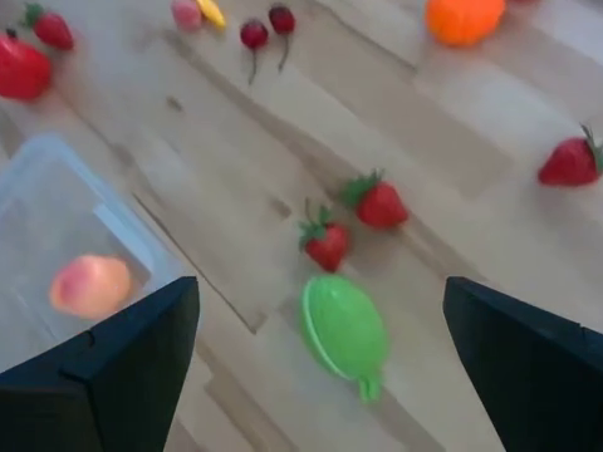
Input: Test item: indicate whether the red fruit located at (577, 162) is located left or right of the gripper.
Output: Right
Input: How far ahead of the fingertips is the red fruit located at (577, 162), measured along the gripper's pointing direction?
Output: 151 mm
